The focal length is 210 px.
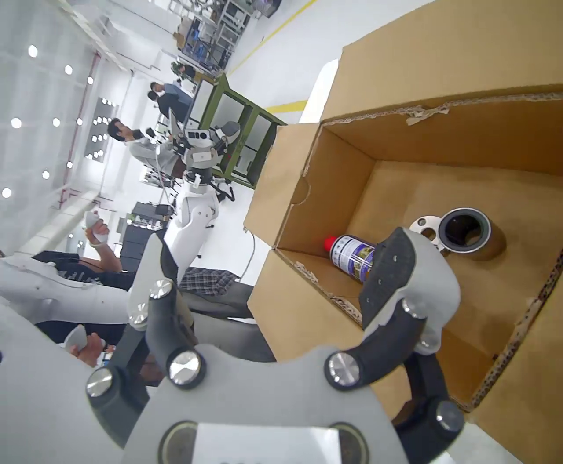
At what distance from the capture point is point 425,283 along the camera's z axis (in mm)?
69

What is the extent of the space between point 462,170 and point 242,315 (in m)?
0.958

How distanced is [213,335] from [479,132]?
91.4 centimetres

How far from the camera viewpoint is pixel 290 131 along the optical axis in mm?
411

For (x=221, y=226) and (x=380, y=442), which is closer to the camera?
(x=380, y=442)

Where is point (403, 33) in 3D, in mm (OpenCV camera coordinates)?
(157, -231, 228)

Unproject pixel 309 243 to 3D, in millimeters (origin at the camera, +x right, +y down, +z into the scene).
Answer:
(71, 35, 415)

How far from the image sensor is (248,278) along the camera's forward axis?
6.197 feet

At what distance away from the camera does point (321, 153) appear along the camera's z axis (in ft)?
1.188

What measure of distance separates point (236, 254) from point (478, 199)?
2.118 m

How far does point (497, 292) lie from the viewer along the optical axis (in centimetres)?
22.5

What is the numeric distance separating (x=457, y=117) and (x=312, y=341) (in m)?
0.287

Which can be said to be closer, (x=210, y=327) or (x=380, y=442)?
(x=380, y=442)

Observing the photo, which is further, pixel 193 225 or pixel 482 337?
pixel 193 225

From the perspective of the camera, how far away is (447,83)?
0.179 m

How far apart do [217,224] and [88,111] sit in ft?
16.608

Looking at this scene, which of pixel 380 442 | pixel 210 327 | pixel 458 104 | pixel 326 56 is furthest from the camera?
pixel 326 56

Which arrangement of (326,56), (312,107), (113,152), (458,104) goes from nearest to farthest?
(458,104) → (312,107) → (326,56) → (113,152)

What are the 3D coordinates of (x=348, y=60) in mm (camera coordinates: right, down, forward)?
(117, -256, 310)

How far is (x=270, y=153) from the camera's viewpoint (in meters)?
0.449

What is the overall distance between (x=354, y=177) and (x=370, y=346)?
1.281ft

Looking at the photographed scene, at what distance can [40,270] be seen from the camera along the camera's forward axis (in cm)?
41.1

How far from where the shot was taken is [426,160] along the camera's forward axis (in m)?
0.315
